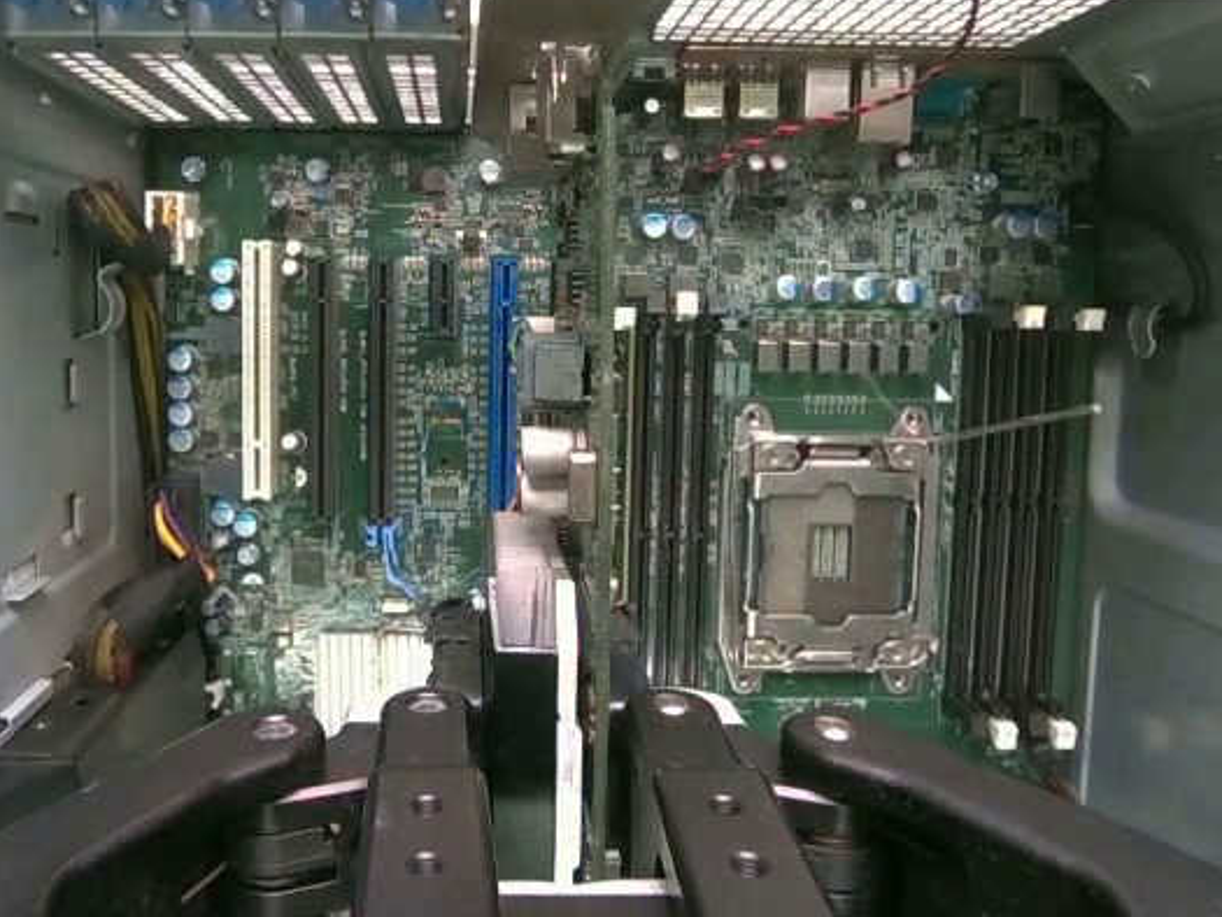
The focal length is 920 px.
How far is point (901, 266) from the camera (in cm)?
31.4
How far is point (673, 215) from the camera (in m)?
0.310
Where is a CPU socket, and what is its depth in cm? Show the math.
Location: (829, 515)
Opposite edges: (827, 670), (831, 435)
Span in the image = √((831 - 827)² + (670 - 435)²) = 235 px
Physical span ≈ 8.3 cm
Depth = focal length × physical span / span in the image = 920 × 8.3 / 235 = 32.5 cm
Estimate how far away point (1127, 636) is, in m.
0.302
